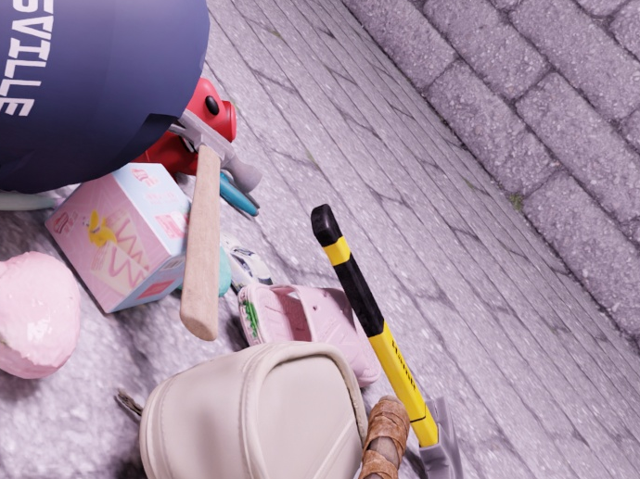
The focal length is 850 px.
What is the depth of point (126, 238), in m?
0.655
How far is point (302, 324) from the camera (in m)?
0.794
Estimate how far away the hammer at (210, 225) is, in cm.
69.5
